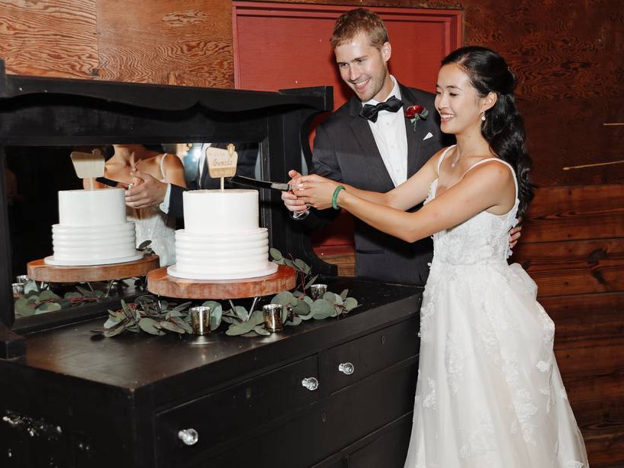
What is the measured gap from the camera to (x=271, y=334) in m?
1.93

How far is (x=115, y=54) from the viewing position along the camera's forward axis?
2946 mm

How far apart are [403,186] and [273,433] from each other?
123cm

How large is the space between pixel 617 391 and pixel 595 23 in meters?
2.01

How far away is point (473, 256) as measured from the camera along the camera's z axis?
243 centimetres

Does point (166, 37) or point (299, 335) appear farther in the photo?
point (166, 37)

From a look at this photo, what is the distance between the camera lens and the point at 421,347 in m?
2.40

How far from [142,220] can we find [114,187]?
6.1 inches

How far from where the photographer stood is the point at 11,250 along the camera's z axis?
6.27 feet

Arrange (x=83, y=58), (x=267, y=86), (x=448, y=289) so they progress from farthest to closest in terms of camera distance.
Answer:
1. (x=267, y=86)
2. (x=83, y=58)
3. (x=448, y=289)

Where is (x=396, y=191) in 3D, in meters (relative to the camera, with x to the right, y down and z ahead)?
(0.32, -0.16, 2.77)

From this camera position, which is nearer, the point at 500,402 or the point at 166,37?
the point at 500,402

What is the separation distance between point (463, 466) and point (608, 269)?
2.18 m

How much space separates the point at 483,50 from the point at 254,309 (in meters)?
1.13

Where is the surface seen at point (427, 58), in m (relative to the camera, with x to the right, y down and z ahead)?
(0.59, -0.89, 3.75)

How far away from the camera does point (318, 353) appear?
1998mm

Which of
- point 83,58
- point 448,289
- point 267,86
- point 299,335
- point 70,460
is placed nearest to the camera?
point 70,460

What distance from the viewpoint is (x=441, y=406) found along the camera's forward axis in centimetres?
230

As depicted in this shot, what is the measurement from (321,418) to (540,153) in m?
2.40

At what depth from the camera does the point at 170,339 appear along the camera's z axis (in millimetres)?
1899

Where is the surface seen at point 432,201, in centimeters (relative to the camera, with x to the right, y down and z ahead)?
(39, -11, 235)

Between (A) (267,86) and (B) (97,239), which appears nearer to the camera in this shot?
(B) (97,239)

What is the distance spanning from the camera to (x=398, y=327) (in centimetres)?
236
